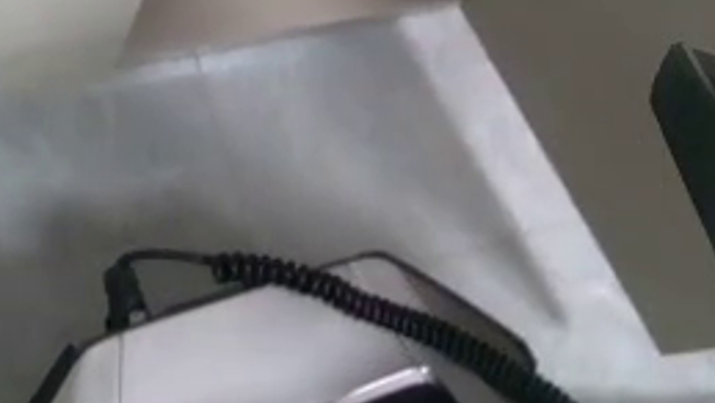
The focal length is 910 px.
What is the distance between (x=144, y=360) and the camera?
58.9cm

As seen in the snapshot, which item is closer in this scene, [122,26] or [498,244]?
[122,26]

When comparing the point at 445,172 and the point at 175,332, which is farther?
the point at 445,172

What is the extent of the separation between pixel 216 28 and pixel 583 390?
0.543m

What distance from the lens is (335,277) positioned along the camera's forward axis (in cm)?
64.6

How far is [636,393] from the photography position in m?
1.026

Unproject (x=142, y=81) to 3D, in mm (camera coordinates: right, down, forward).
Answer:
(-219, -122, 890)

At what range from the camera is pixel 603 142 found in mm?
847

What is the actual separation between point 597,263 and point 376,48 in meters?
0.345

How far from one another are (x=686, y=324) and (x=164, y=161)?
508mm

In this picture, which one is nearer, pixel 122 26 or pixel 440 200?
pixel 122 26

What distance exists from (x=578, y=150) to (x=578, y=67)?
0.084 metres

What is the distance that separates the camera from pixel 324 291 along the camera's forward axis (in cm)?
63.9

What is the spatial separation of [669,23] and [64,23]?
0.472 m

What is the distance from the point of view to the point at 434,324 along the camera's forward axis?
67.4cm

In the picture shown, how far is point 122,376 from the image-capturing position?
58.2cm

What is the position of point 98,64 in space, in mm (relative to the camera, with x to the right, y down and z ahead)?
(-218, -115, 732)

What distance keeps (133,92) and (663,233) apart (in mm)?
513

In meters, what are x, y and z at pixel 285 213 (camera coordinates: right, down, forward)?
(-0.075, 0.011, 0.917)

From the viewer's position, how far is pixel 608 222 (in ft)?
2.903

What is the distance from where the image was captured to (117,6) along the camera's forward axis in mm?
622
